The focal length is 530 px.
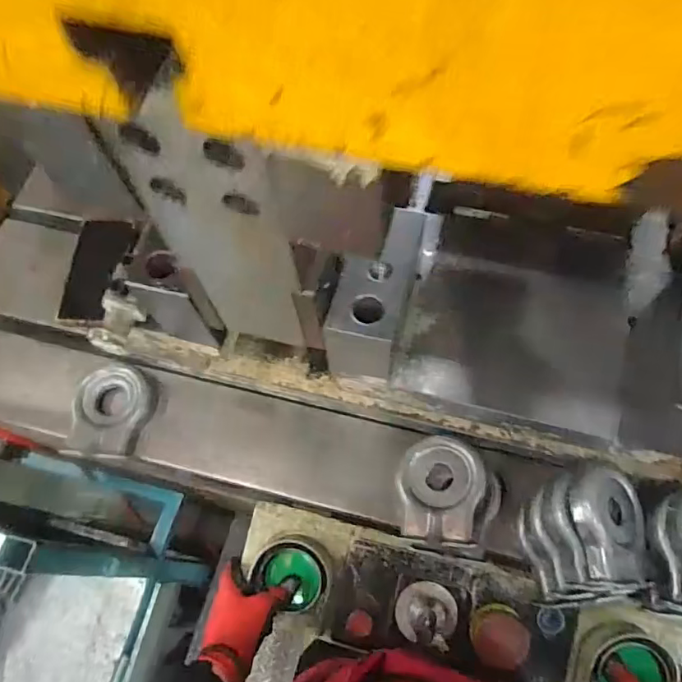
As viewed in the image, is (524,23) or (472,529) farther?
(472,529)

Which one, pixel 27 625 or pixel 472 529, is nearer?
pixel 472 529

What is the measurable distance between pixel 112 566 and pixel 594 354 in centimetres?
75.3

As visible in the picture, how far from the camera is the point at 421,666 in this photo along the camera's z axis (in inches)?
17.92

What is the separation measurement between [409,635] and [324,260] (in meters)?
0.412

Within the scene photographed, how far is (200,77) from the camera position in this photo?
0.607ft

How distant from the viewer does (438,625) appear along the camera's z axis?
543 mm

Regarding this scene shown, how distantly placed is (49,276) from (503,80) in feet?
2.333

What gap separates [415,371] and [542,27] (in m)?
0.407

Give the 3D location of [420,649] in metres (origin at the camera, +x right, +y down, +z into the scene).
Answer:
(0.086, 0.334, 0.539)

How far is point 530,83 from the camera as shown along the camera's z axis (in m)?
0.154

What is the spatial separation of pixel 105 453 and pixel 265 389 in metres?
0.198

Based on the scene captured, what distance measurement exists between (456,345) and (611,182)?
36.9 cm

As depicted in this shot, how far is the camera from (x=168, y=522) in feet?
3.215

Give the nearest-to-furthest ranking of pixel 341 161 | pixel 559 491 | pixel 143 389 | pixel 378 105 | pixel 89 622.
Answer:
pixel 378 105 < pixel 341 161 < pixel 559 491 < pixel 143 389 < pixel 89 622

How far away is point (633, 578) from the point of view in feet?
1.571

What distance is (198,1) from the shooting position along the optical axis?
16.0 centimetres

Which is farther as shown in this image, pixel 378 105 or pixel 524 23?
pixel 378 105

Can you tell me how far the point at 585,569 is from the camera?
48.9 cm

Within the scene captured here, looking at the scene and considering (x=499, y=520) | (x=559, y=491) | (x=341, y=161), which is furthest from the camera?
(x=499, y=520)

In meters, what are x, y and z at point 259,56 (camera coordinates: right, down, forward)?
(-0.024, -0.084, 0.171)

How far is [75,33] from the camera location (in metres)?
0.184

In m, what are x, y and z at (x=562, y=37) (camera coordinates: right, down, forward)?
(0.056, -0.075, 0.141)
